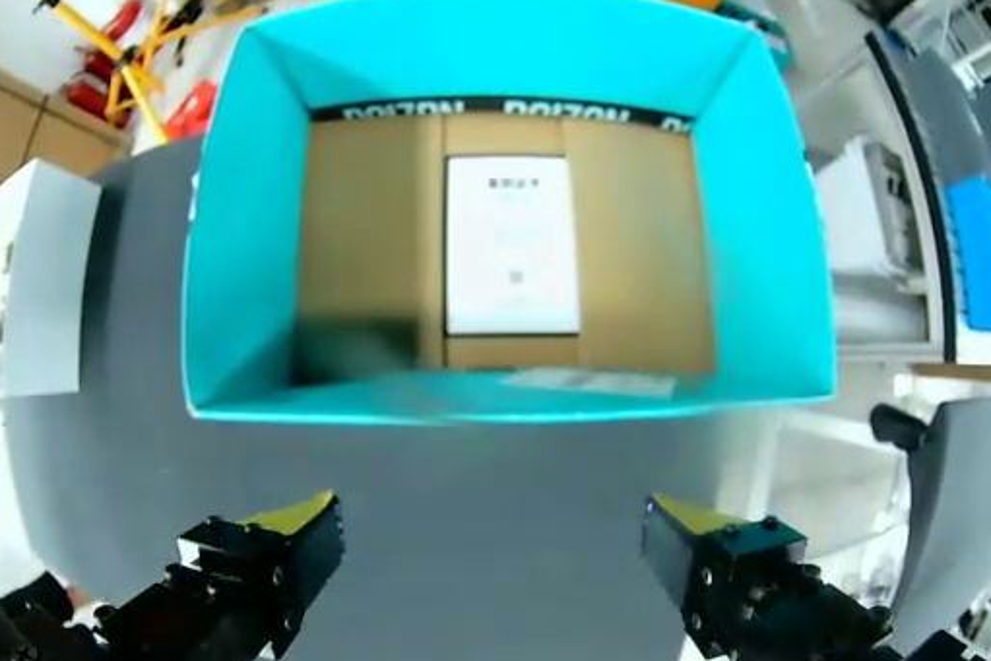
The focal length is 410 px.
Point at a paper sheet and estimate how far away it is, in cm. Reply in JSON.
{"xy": [511, 243], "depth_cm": 34.7}
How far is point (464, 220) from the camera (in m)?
0.35
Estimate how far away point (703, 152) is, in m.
0.33
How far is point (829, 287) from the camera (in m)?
0.20
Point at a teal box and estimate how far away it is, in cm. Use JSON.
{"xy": [495, 66], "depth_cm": 28.0}
